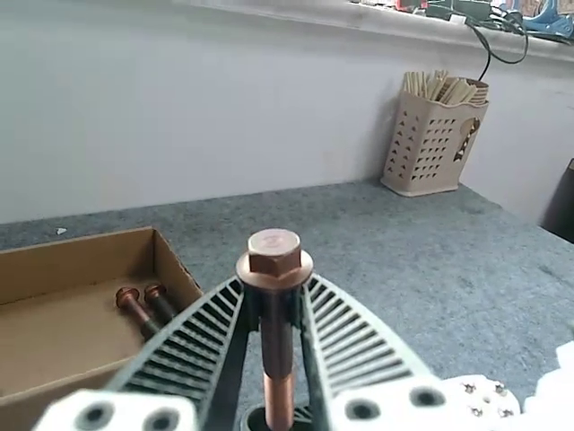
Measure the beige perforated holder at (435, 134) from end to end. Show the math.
True size: about 15.0 cm
Edge pixels: (422, 194), (443, 104)
Size in the image = sqrt((443 - 422)^2 + (194 - 104)^2) = 92 px
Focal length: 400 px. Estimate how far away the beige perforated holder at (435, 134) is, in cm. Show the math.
Distance = focal length * true size / size in the image = 400 * 15.0 / 92 = 65.2 cm
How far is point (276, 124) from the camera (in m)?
0.554
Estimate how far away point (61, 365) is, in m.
0.298
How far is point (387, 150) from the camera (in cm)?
69.2
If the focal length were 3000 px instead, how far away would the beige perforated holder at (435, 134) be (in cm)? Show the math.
Distance = focal length * true size / size in the image = 3000 * 15.0 / 92 = 489.1 cm
